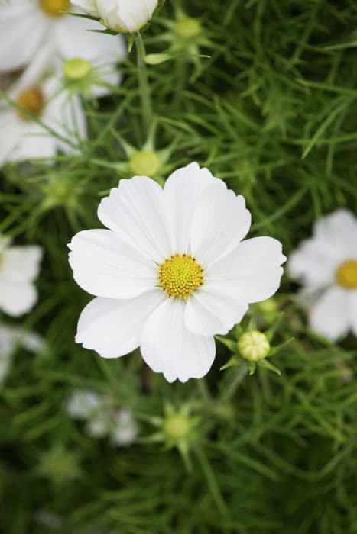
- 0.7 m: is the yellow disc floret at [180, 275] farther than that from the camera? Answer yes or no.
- No.
